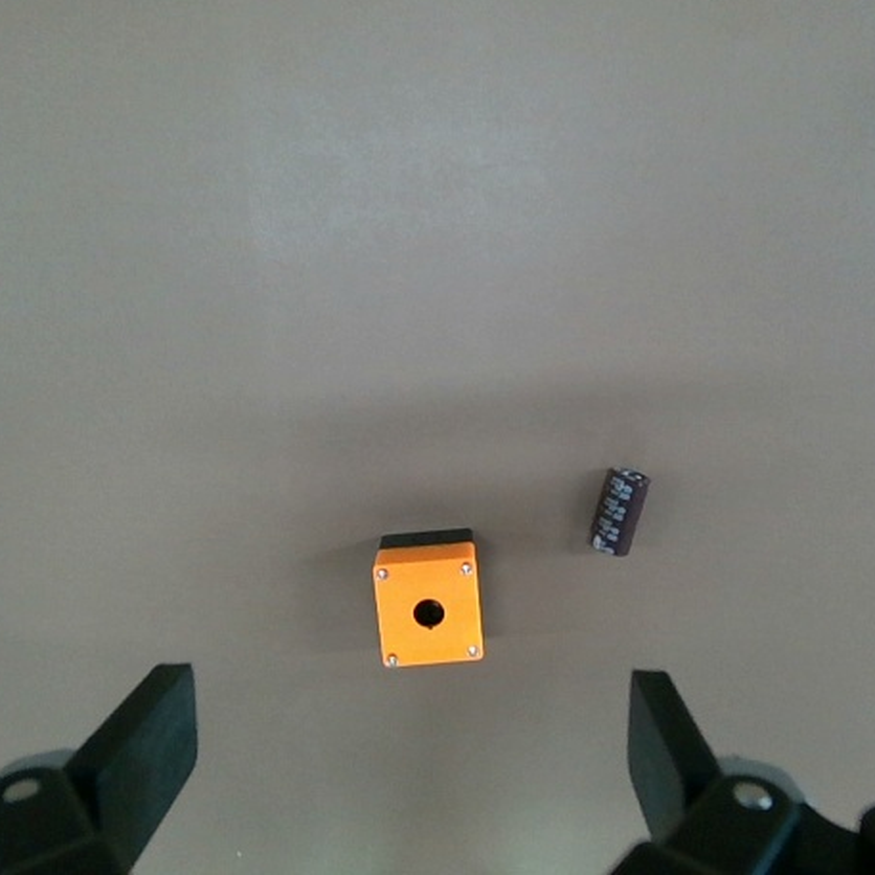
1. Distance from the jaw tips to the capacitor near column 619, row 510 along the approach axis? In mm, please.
378 mm from the fingertips.
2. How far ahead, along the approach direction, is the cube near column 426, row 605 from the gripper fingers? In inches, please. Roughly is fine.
Approx. 14 in.
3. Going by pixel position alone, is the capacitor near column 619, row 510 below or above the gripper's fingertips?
The capacitor near column 619, row 510 appears above the gripper's fingertips in the picture.
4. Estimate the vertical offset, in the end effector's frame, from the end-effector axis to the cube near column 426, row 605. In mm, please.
In the tool frame, the vertical correction needed to align with the cube near column 426, row 605 is 117 mm down.
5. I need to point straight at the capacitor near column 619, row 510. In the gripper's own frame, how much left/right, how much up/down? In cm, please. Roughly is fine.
It's 13 cm to the right and 5 cm down.
